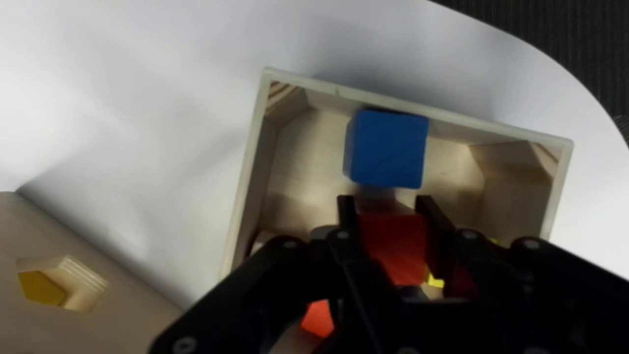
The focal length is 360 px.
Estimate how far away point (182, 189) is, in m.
0.21
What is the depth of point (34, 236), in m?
0.19
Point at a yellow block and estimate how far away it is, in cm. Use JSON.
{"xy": [42, 290], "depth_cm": 18.7}
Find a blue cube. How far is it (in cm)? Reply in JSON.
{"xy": [385, 136], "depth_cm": 15.3}
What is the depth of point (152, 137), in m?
0.21
